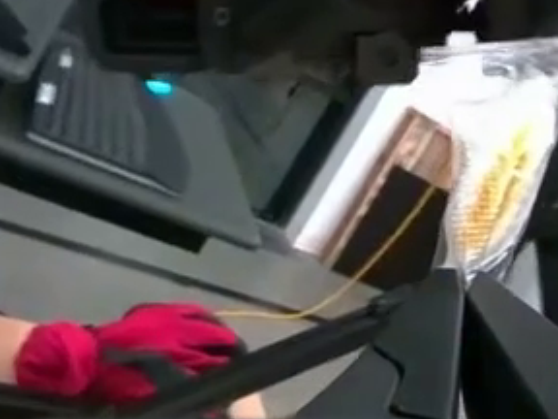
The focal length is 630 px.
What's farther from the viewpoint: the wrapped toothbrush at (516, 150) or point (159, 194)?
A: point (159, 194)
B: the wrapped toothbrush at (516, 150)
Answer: A
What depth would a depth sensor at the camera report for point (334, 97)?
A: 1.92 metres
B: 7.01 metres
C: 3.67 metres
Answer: C
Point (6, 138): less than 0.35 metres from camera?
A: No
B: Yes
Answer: A
